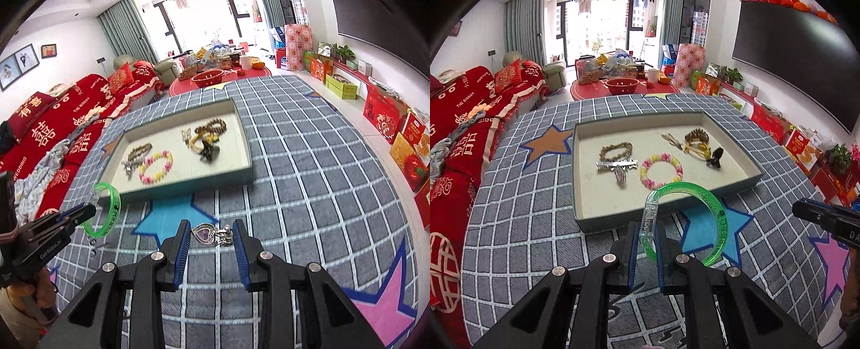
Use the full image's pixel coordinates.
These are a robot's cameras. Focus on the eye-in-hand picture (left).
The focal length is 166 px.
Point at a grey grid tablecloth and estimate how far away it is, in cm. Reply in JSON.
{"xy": [309, 188], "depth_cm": 19.1}
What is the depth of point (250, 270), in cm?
6.8
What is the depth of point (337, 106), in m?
1.118
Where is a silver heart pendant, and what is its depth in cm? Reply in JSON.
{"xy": [212, 234], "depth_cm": 12.5}
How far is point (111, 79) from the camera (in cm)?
166.2
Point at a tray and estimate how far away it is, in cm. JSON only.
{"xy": [185, 185], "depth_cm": 22.0}
